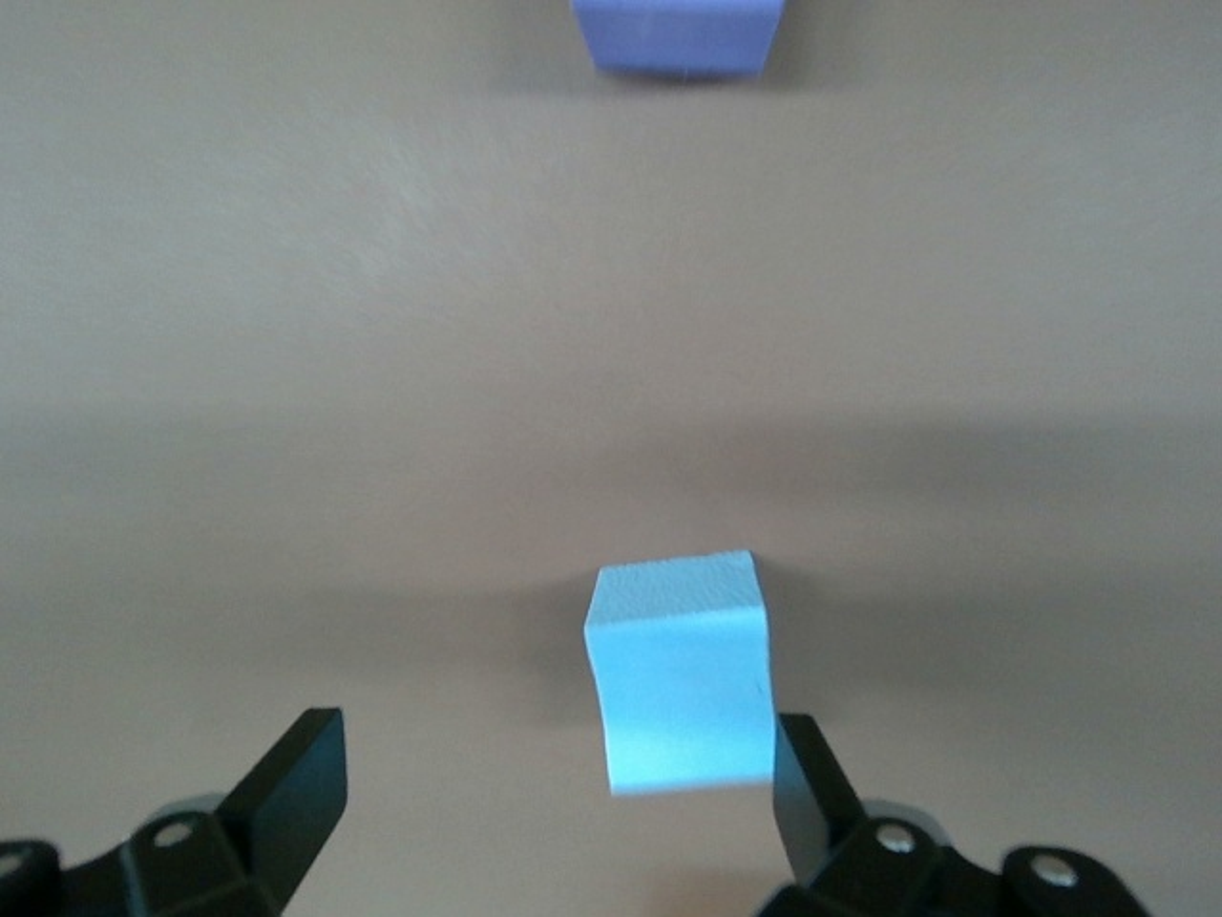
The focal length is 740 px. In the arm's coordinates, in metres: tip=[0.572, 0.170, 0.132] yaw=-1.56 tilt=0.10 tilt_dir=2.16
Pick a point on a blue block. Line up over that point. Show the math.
Blue block: at (676, 629)
Spot straight below the gripper: (613, 554)
Offset right in the image ≈ 0.024 m
Offset up in the image ≈ -0.005 m
Image right, in the arm's axes = (cos(yaw), sin(yaw)) = (cos(-1.56), sin(-1.56)) = (0.011, -1.000)
Image up, in the arm's axes = (-sin(yaw), cos(yaw)) = (1.000, 0.011)
Move = offset right * image right + offset up * image up = 0.024 * (0.011, -1.000) + (-0.005) * (1.000, 0.011) = (-0.005, -0.024) m
Target = tip + move = (0.572, 0.170) + (-0.005, -0.024) = (0.567, 0.146) m
Length of the move = sqrt((-0.005)^2 + (-0.024)^2) = 0.025 m
Lined up to begin with (within 0.02 m)? 0.025 >= 0.02, so no
